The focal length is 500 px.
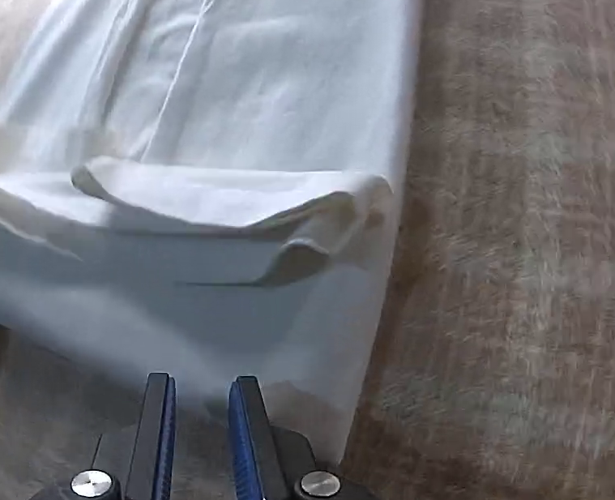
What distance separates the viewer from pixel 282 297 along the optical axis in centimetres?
13.3

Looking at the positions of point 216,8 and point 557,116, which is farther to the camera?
point 216,8

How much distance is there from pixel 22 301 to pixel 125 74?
114 millimetres

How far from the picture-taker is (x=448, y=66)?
0.161 metres

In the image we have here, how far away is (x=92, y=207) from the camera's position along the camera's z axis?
156 mm

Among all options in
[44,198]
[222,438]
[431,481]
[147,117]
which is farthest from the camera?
[147,117]

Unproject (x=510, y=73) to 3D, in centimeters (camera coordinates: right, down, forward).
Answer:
(7.3, -5.9, 15.5)

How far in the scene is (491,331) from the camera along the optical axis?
0.427 ft

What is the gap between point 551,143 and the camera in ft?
0.468

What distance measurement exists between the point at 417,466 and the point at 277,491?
6.1cm

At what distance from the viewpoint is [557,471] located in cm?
11.1

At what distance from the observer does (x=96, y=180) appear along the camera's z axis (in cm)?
15.8

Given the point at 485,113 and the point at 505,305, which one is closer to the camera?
the point at 505,305

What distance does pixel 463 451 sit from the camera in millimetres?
121

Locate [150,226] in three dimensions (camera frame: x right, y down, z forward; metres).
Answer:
(-0.047, -0.007, 0.143)

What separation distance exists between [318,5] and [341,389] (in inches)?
5.89

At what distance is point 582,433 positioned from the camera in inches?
4.43

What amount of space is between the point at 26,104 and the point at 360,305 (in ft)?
0.712

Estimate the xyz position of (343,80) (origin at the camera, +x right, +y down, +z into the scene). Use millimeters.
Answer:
(14, -59, 168)

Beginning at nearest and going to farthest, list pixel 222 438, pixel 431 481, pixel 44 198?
pixel 431 481
pixel 222 438
pixel 44 198

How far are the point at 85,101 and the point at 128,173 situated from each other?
7.6cm

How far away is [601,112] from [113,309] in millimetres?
174

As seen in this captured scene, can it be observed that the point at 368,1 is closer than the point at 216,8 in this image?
Yes
